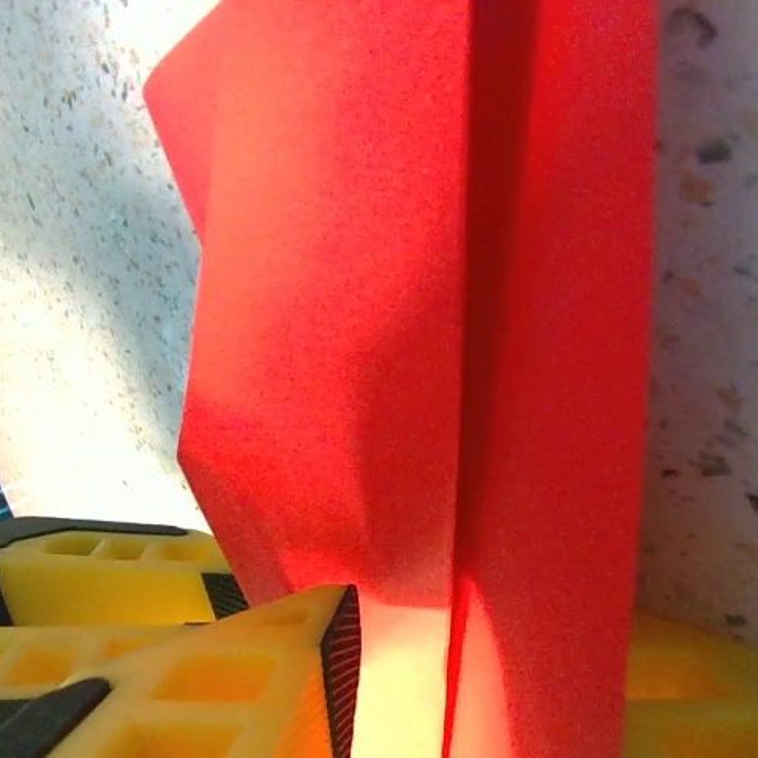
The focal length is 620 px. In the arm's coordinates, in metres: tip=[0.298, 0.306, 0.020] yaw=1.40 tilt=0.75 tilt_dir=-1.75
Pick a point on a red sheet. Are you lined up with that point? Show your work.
Red sheet: at (416, 180)
Going straight down, the gripper lands at: (446, 606)
Gap right in the picture ≈ -0.008 m
Gap up in the picture ≈ 0.062 m
Picture right, in the arm's axes = (cos(yaw), sin(yaw)) = (cos(1.40), sin(1.40)) = (0.170, 0.985)
Picture up, in the arm's axes = (-sin(yaw), cos(yaw)) = (-0.985, 0.170)
Move = gap right · picture right + gap up · picture up = -0.008 · (0.170, 0.985) + 0.062 · (-0.985, 0.170) = (-0.062, 0.003) m
Target = tip + move = (0.298, 0.306) + (-0.062, 0.003) = (0.236, 0.309) m
Distance to move = √((-0.062)² + 0.003²) = 0.062 m
Lined up (within 0.02 m)? 0.062 ≥ 0.02, so no
